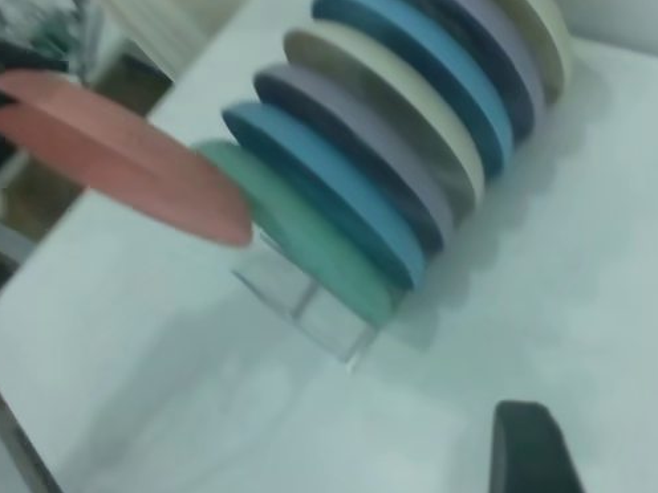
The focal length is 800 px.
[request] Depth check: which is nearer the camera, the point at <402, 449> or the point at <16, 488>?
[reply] point at <402, 449>
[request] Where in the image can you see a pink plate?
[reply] <120, 153>
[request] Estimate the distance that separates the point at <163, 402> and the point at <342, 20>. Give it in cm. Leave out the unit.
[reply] 39.5
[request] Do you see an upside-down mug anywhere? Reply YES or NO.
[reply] NO
